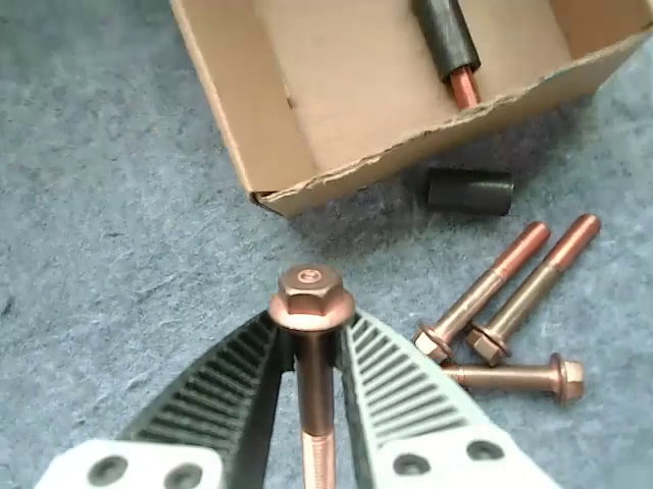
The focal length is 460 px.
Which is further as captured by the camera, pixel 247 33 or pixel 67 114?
pixel 67 114

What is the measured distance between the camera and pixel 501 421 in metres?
0.195

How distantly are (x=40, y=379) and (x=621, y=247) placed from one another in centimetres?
27.7

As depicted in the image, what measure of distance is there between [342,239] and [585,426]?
128mm

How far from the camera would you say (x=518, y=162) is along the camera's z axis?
0.665ft

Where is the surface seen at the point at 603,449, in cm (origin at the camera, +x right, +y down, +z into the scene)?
(11.4, 8.4, 18.9)

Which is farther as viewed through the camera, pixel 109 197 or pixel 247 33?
pixel 109 197

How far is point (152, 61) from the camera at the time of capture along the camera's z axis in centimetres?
23.3

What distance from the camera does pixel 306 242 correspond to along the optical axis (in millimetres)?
215

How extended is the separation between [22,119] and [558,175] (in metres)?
0.266

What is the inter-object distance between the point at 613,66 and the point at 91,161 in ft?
0.779

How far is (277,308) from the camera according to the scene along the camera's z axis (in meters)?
0.118

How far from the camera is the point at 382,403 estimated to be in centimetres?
9.2

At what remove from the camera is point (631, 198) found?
0.195m

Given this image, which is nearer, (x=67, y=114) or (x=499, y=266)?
(x=499, y=266)

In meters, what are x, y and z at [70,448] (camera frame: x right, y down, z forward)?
(-0.124, 0.099, 0.224)

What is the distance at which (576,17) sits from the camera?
0.618 feet

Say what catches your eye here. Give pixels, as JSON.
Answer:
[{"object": "clamped bolt", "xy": [313, 295]}]
